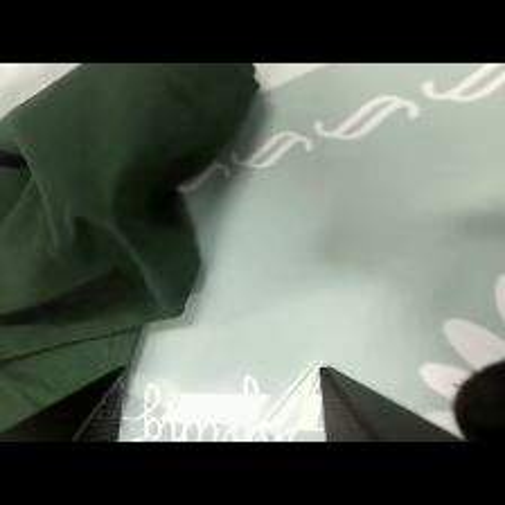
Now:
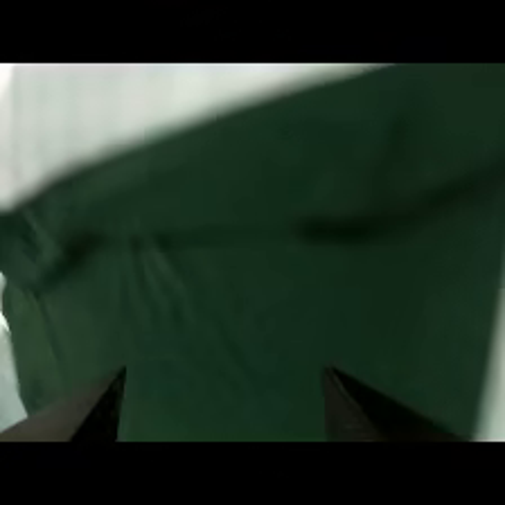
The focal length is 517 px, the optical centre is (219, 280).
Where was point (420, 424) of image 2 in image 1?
on the gripper
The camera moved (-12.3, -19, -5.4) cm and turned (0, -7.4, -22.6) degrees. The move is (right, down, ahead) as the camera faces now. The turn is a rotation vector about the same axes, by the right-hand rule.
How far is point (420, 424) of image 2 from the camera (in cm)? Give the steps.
In image 1: it moves with the camera, so can't triangulate
Depth by eye ~ 14.3 cm
